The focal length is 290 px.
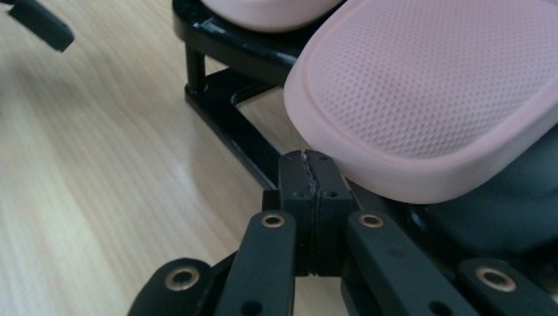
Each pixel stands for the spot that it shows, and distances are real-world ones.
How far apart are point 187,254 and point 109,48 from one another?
249mm

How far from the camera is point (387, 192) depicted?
0.336ft

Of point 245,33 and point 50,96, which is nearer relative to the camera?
point 245,33

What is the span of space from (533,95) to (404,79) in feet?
0.181

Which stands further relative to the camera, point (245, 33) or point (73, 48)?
point (73, 48)

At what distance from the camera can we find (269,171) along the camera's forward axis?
0.230 m

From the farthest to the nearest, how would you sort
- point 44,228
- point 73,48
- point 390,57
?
1. point 73,48
2. point 44,228
3. point 390,57

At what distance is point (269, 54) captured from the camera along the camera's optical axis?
159 mm

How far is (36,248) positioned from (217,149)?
138mm

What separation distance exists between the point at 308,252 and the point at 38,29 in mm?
294

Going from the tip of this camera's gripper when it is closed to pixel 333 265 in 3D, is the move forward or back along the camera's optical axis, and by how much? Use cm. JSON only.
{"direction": "back", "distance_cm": 3.1}

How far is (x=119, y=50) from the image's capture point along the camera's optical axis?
30.7cm

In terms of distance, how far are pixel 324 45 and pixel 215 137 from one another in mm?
154

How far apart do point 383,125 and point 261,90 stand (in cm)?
21.4

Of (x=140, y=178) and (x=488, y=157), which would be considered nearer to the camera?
(x=488, y=157)

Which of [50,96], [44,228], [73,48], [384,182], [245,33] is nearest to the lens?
[384,182]

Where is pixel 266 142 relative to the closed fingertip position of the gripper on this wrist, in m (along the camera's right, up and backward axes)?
(-0.019, 0.019, -0.134)

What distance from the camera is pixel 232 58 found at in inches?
6.55

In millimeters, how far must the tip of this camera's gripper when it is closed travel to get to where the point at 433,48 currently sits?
83

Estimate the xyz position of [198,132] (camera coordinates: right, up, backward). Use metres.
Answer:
(-0.072, 0.023, -0.257)

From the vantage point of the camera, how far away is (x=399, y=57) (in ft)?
0.415

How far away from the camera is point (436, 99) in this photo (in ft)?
0.310

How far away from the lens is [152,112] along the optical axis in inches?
10.33

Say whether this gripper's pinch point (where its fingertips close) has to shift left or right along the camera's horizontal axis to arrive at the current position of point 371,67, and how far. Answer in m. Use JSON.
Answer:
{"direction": "right", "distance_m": 0.029}

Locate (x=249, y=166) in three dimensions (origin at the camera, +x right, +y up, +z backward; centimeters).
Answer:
(-2.4, -0.7, -23.4)

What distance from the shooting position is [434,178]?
0.092 meters

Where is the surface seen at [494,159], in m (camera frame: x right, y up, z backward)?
(0.085, -0.001, -0.112)
